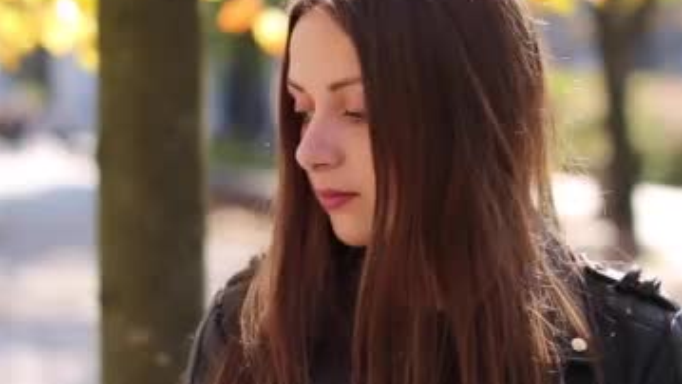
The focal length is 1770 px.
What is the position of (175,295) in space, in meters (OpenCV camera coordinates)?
(-0.36, 0.22, 3.82)

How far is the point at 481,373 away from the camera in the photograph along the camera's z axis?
207 centimetres

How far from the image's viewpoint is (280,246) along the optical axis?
2.18m

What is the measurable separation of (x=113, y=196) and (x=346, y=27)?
6.03 feet

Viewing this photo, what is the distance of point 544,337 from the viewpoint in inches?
82.5

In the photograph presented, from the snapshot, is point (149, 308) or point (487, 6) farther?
point (149, 308)

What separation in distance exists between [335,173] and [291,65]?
16 cm

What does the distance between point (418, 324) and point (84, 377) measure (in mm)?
9205

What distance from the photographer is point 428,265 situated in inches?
81.1

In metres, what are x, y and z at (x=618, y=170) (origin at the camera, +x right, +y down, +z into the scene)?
(2.72, -0.21, 17.48)

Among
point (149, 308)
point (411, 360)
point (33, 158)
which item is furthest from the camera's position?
point (33, 158)

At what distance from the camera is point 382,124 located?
204 cm

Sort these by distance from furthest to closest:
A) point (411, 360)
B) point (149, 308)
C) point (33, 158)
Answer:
point (33, 158) → point (149, 308) → point (411, 360)

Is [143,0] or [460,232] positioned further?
[143,0]

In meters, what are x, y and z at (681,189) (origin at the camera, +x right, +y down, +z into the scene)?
(5.35, -0.04, 28.08)

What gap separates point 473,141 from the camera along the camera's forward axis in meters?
2.07

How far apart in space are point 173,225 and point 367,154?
1.80 meters

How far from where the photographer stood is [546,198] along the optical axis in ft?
7.30

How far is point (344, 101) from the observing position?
2.10m

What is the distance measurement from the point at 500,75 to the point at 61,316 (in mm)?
12288

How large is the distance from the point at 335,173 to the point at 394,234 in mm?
106

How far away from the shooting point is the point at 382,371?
208 cm
